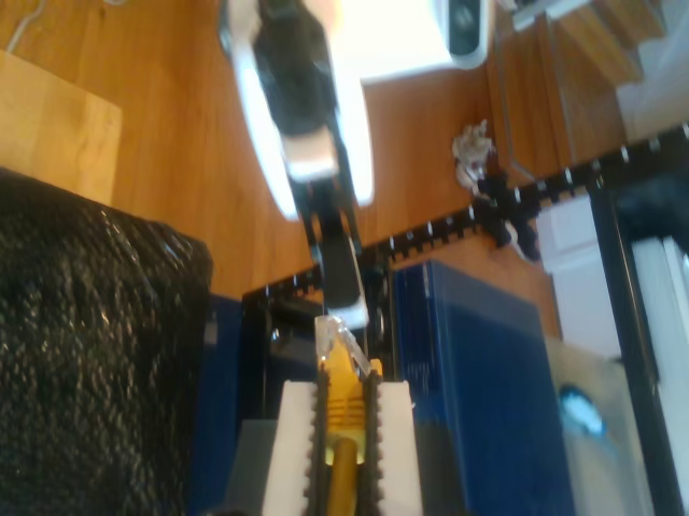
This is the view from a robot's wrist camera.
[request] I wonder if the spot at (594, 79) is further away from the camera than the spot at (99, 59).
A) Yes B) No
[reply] A
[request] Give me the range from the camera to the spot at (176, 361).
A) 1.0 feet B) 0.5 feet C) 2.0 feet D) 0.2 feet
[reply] C
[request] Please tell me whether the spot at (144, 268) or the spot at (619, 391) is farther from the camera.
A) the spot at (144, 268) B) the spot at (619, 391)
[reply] B
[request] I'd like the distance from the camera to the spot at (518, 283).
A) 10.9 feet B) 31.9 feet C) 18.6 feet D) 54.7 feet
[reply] A
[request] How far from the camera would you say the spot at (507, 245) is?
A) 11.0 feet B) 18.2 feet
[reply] A
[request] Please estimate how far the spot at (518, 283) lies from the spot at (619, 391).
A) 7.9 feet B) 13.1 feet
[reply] A
